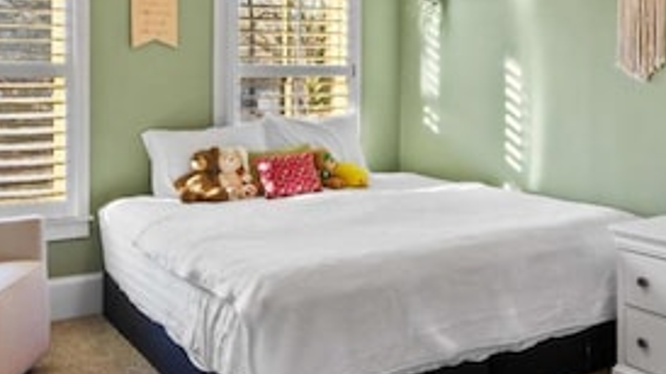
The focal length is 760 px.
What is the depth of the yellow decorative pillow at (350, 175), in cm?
428.9
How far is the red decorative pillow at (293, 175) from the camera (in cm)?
409.0
